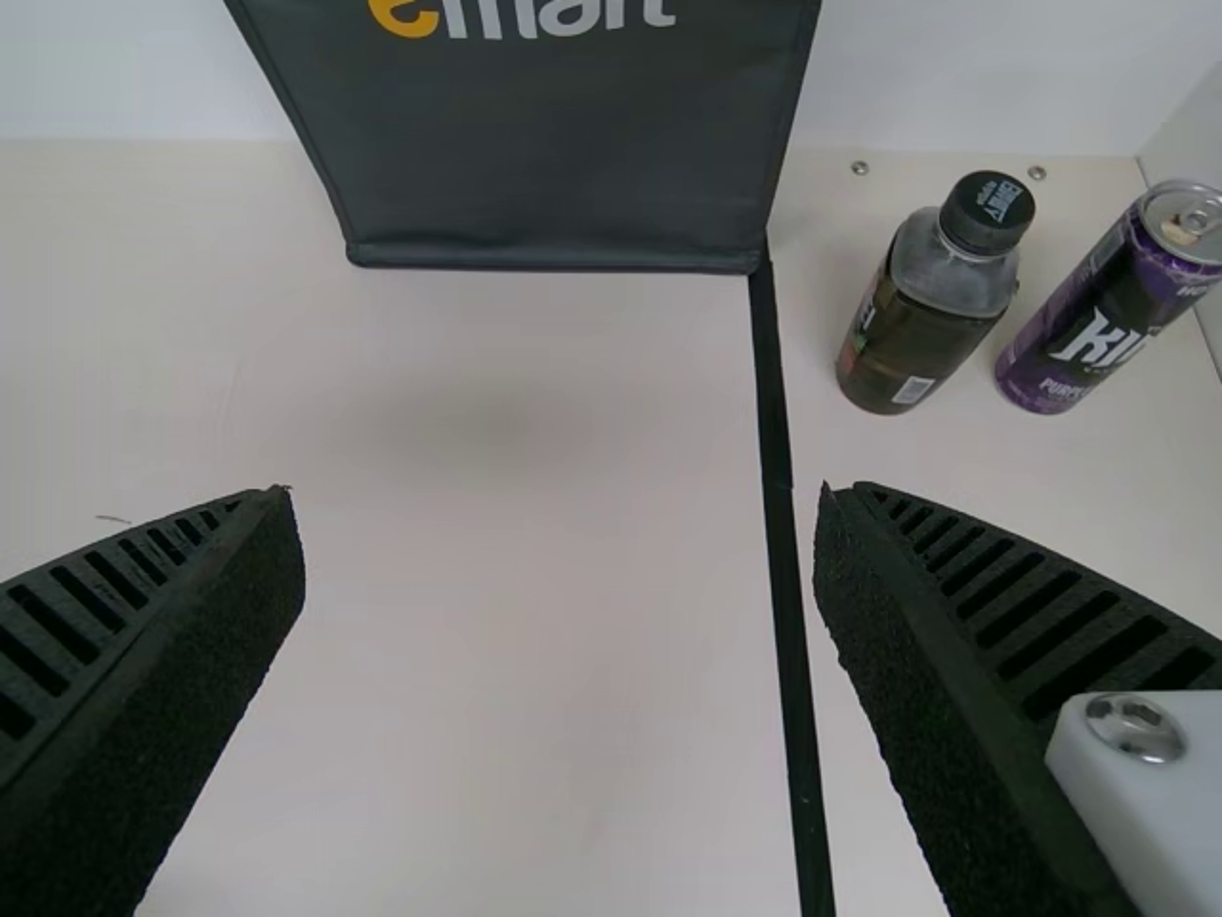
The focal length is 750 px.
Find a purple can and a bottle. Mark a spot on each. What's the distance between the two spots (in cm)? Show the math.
Purple can: at (1116, 300), depth ≈ 39.6 cm
Bottle: at (932, 297), depth ≈ 38.7 cm
Gap in the image plane ≈ 10.3 cm
Depth gap = 39.6 - 38.7 = 0.9 cm
Distance = √(gap in the image plane² + depth gap²) = √(10.3² + 0.9²) = 10.3 cm
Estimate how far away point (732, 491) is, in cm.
47.1
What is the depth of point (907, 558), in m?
0.092
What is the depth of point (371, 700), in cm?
41.6
